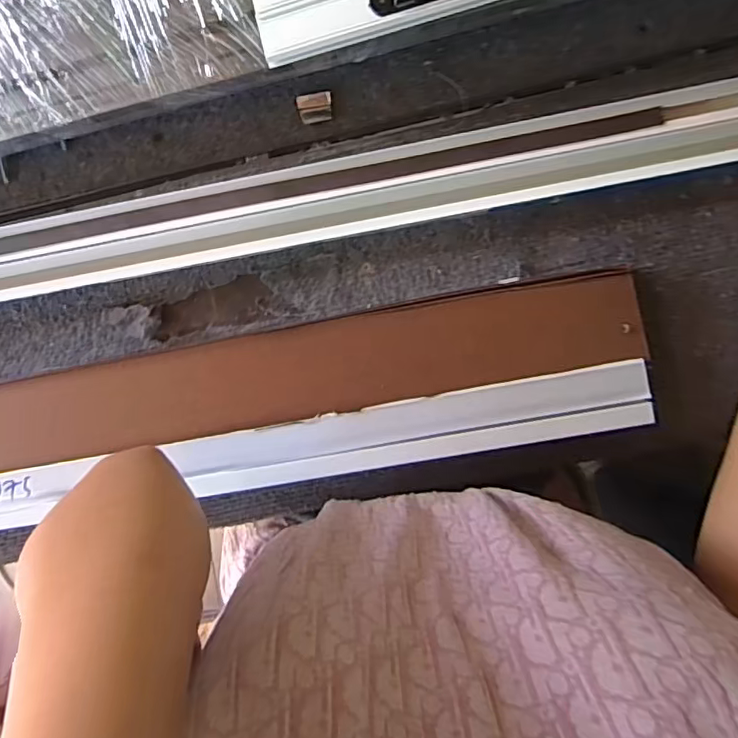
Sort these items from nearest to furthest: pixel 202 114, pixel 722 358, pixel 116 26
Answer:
pixel 116 26, pixel 202 114, pixel 722 358

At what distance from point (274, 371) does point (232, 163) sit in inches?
6.10

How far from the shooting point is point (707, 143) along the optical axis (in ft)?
1.22

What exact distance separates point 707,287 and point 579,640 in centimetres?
27.4

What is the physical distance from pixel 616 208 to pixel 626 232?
0.02m

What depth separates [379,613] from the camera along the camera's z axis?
26.2 centimetres

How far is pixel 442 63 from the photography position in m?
0.36

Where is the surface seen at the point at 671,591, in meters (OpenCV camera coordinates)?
(0.113, 0.082, 0.255)

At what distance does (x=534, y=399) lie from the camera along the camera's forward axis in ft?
1.31

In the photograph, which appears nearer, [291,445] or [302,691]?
[302,691]

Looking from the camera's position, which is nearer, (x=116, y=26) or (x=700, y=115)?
(x=116, y=26)

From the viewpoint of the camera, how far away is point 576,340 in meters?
0.39

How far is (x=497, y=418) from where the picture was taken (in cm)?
39.8

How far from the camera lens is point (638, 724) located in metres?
0.22

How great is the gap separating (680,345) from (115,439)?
0.39m

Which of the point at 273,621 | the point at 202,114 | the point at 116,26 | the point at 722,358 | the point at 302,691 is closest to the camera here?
the point at 302,691

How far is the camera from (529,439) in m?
0.41

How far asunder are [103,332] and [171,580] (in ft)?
0.79

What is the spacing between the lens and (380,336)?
374 mm

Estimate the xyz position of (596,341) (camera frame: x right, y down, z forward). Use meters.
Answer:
(0.144, -0.023, 0.391)

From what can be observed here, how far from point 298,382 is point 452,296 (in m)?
0.12

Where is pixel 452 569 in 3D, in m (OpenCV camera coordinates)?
(0.038, 0.097, 0.311)

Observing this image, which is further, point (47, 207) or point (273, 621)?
point (47, 207)
